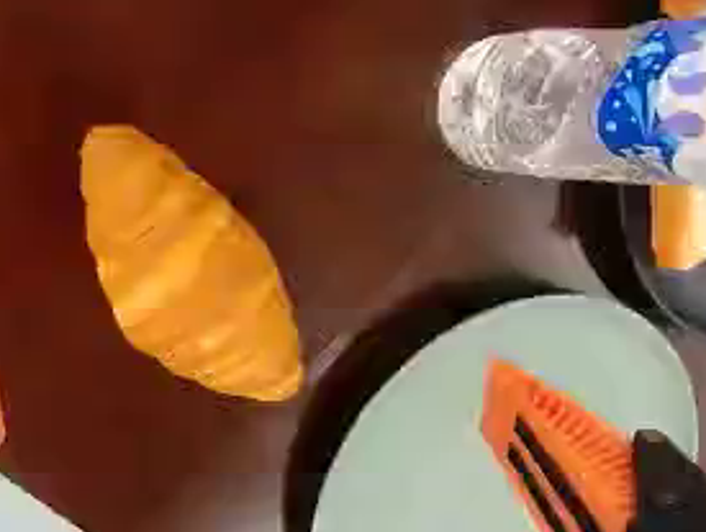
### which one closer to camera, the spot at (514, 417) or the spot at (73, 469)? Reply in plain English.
the spot at (514, 417)

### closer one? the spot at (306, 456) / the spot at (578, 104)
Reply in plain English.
The spot at (578, 104) is closest.

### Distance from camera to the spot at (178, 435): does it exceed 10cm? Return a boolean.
true

